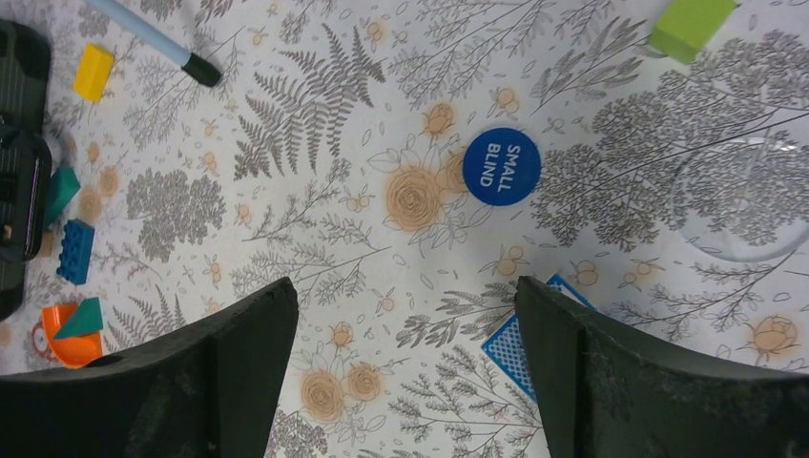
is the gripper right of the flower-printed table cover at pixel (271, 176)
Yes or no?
Yes
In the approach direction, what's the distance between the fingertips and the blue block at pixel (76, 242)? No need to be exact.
18cm
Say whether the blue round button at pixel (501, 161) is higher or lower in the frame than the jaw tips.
Higher
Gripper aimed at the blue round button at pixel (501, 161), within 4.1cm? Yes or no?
No
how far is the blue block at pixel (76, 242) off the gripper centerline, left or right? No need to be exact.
Left by 34cm
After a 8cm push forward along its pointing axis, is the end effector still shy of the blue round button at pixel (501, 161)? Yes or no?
Yes
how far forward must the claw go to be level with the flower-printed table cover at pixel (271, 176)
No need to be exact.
17cm
